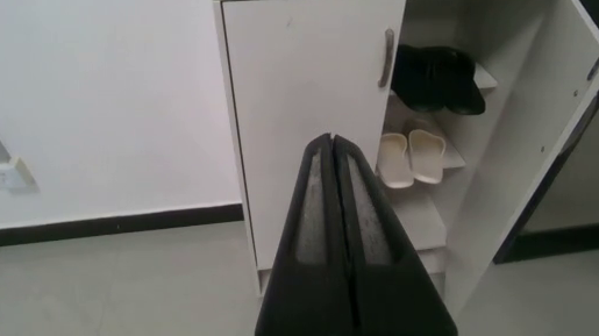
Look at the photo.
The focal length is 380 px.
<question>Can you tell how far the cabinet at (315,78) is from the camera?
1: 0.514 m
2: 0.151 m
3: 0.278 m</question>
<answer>1</answer>
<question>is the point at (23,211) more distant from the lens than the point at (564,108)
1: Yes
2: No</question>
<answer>1</answer>
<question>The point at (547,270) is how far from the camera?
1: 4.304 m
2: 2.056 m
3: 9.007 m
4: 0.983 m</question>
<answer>4</answer>
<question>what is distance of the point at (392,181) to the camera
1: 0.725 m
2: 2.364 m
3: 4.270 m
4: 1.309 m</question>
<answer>1</answer>
